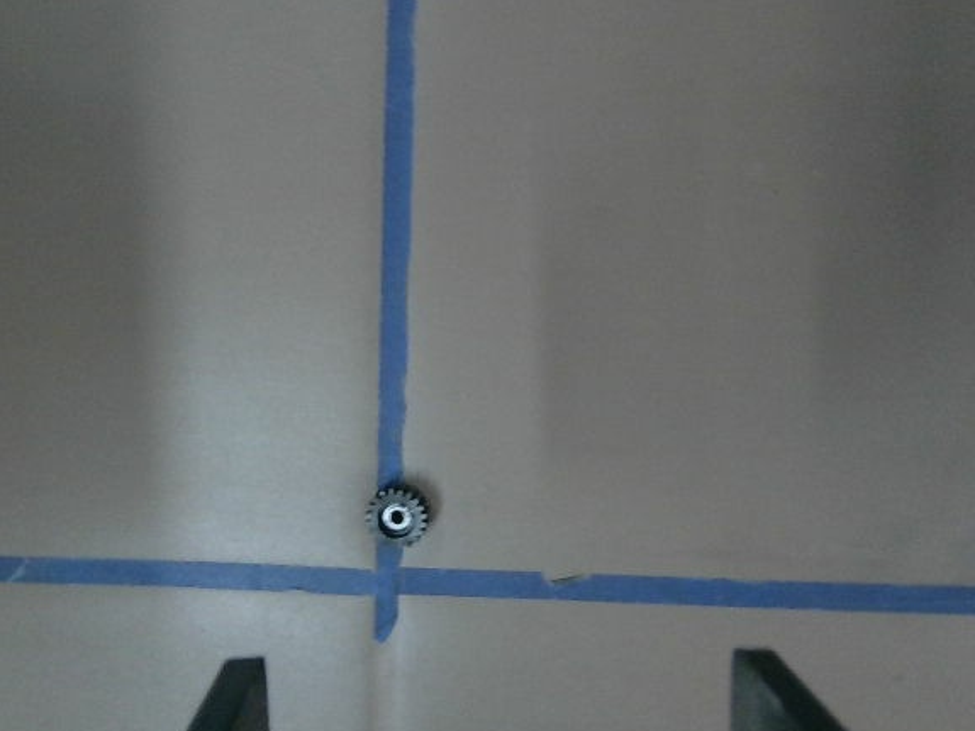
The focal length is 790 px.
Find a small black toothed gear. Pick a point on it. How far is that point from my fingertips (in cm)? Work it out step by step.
Where the fingertips would meet: at (493, 674), depth ≈ 16.0 cm
Small black toothed gear: at (395, 516), depth ≈ 27.7 cm
Forward = object depth - fingertip depth = 27.7 - 16.0 = 11.7 cm
Right of the fingertips ≈ -2.6 cm
Down from the fingertips ≈ -1.3 cm
Total distance = √(forward² + right² + down²) = √(11.7² + (-2.6)² + (-1.3)²) = 12.1 cm
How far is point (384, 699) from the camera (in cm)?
28.6
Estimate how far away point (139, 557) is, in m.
0.289
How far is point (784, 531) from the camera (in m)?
0.269
